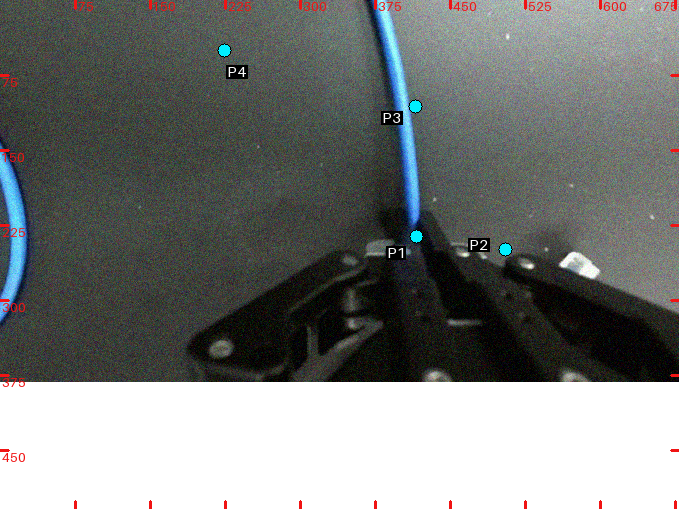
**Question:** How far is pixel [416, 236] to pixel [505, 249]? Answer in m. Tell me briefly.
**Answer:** Approximately 0.053 meters.

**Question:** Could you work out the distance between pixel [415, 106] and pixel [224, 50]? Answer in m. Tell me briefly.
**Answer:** Straight line: 0.084 meters.

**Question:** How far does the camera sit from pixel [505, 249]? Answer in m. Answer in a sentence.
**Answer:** The camera is 0.179 meters from pixel [505, 249].

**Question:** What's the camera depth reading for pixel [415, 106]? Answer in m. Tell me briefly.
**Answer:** Roughly 0.165 meters.

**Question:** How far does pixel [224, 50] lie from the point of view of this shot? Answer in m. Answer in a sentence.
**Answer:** Pixel [224, 50] sits about 0.163 meters away.

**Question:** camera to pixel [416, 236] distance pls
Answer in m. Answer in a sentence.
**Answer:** It's roughly 0.154 meters from the lens.

